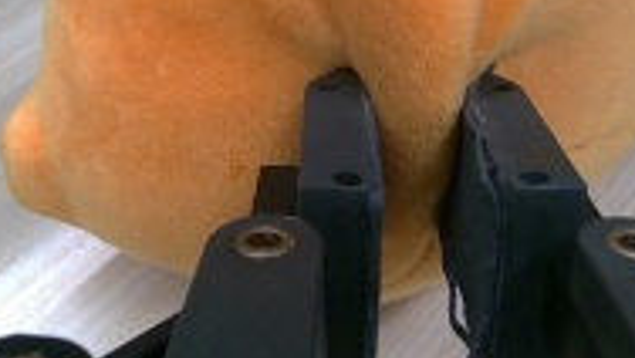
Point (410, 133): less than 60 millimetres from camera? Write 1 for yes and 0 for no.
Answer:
0
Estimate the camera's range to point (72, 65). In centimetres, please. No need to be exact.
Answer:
Around 10 centimetres.
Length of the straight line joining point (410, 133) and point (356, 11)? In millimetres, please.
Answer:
16 millimetres
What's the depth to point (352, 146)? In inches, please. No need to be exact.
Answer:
It's 3 inches away.
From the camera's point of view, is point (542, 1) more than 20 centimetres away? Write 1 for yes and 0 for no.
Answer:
0
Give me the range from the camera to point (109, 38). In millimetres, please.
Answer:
The camera is 95 millimetres from point (109, 38).
